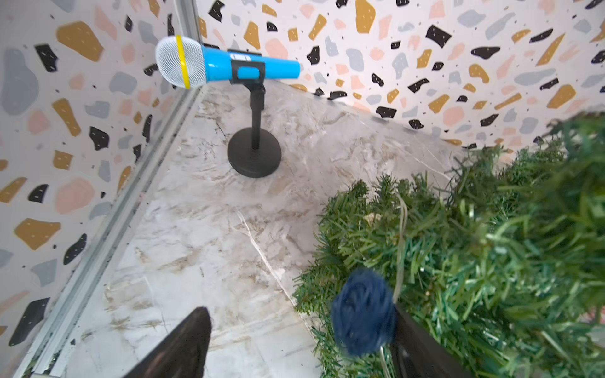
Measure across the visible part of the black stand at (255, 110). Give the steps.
True span ≈ 20.4 cm
Edge pixels: (253, 177), (258, 62)
Span in pixels = sqrt((258 - 253)^2 + (177 - 62)^2) = 115 px
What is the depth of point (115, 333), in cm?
30.3
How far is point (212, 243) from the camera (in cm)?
37.6
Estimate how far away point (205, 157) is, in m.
0.43
